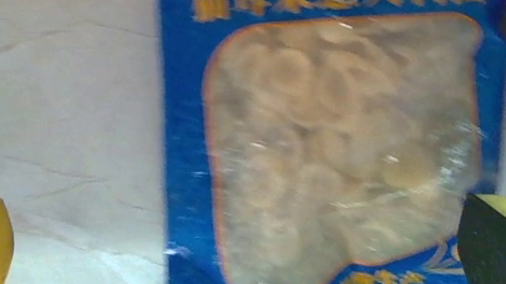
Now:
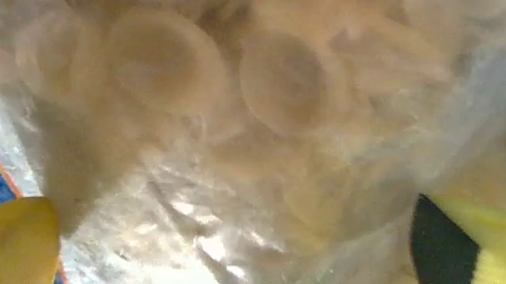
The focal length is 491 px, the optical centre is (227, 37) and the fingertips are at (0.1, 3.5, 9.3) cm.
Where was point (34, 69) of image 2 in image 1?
[242, 65]
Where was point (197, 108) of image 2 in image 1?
[297, 93]
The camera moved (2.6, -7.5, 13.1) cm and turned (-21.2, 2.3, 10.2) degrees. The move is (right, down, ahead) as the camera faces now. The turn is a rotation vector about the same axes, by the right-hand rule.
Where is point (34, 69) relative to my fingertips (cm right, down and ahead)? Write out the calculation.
Same point in image 1: (242, 65)
Lens distortion: small
Corrected for the turn = (242, 65) rotated by (21.2, -2.3, -10.2) degrees = (211, -122)
Shift in y = -122 - 69 = -191 px
Pixels from centre = -122 - 37 = -159 px
Depth = (focal length * move down - pixels from centre * move ahead) / shift = (491 * (-7.5) - (-159) * 13.1) / (-191) = (-3682.5 - (-2082.9)) / (-191) = -1599.6 / (-191) = 8.4 cm
Right of the camera = (x - centre x) * depth / focal length = (34 - 227) * 8.4 / 491 = -3.3 cm
Down from the camera = (y - centre y) * depth / focal length = (69 - 37) * 8.4 / 491 = 0.5 cm
From the fingertips = (right, down, depth) - fingertips = (-3.3, 0.5, 8.4) - (0.1, 3.5, 9.3) = (-3.4, -3.0, -0.9) cm
Between the fingers? no
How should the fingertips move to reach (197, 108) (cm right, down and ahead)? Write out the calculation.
Same point in image 1: (297, 93)
Lens distortion: small
Corrected for the turn = (297, 93) rotated by (21.2, -2.3, -10.2) degrees = (271, -103)
Shift in y = -103 - 108 = -211 px
Pixels from centre = -103 - 37 = -140 px
Depth = (focal length * move down - pixels from centre * move ahead) / shift = (491 * (-7.5) - (-140) * 13.1) / (-211) = (-3682.5 - (-1834)) / (-211) = -1848.5 / (-211) = 8.8 cm
Right of the camera = (x - centre x) * depth / focal length = (197 - 227) * 8.8 / 491 = -0.5 cm
Down from the camera = (y - centre y) * depth / focal length = (108 - 37) * 8.8 / 491 = 1.3 cm
From the fingertips = (right, down, depth) - fingertips = (-0.5, 1.3, 8.8) - (0.1, 3.5, 9.3) = (-0.6, -2.2, -0.5) cm
Between the fingers? no
